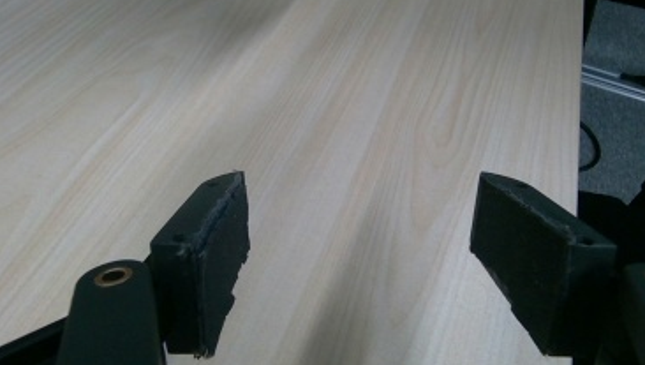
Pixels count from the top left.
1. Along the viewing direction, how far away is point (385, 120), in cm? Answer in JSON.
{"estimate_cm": 20.7}
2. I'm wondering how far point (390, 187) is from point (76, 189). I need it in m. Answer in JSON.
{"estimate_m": 0.146}
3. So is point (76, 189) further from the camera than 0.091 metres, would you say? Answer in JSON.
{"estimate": true}
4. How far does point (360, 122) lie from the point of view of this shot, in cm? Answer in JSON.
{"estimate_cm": 20.6}
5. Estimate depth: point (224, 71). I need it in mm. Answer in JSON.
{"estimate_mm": 220}
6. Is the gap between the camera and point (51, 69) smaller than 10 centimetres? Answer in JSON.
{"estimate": false}
